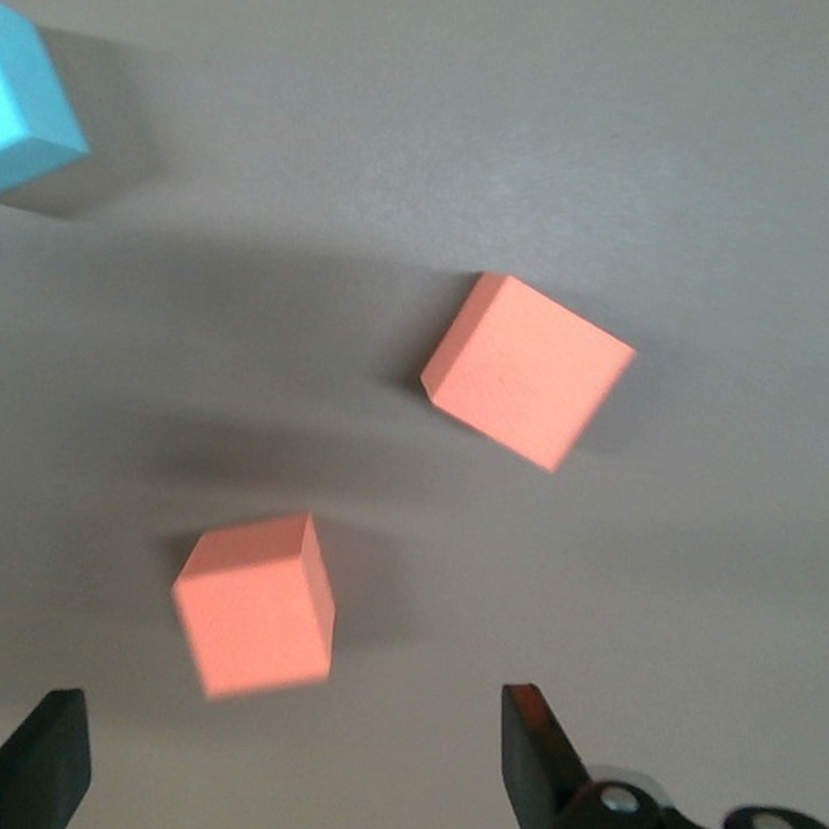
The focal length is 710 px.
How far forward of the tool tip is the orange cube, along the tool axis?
0.150 metres.
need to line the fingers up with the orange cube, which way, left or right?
Left.
